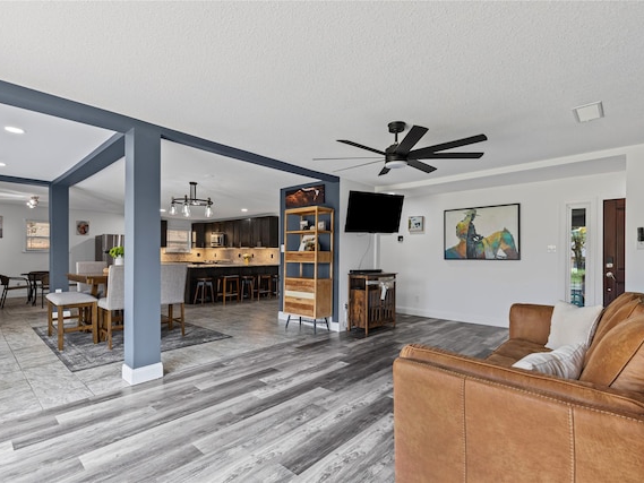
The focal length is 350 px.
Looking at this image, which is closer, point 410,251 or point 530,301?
point 530,301

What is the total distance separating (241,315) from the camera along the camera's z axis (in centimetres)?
655

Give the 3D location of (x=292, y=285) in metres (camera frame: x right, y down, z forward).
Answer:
(-0.47, 0.70, 5.57)

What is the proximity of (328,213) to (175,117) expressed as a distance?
2.87 m

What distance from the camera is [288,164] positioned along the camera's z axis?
471 cm

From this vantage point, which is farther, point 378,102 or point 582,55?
point 378,102

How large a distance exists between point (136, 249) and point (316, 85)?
2.04m

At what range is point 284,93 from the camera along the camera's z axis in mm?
2629

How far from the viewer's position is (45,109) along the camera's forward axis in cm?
263

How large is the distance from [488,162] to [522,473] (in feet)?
13.6

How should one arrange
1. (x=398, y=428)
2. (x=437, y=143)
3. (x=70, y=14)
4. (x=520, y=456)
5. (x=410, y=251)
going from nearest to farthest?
(x=520, y=456) → (x=398, y=428) → (x=70, y=14) → (x=437, y=143) → (x=410, y=251)

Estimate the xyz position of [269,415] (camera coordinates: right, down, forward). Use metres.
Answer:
(-0.37, 1.24, 2.51)

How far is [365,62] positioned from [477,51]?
0.65 meters

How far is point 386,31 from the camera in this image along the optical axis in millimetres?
1896

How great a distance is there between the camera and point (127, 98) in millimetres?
2675

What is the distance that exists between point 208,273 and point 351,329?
4113 millimetres

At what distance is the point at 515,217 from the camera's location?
5.64 metres

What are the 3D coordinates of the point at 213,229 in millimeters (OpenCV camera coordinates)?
(-3659, -420, 11758)

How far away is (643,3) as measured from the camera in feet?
5.59

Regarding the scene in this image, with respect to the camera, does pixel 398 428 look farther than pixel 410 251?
No

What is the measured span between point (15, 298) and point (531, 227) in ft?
36.8

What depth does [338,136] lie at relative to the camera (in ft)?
11.8

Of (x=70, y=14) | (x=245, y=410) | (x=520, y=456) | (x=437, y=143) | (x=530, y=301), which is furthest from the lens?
(x=530, y=301)
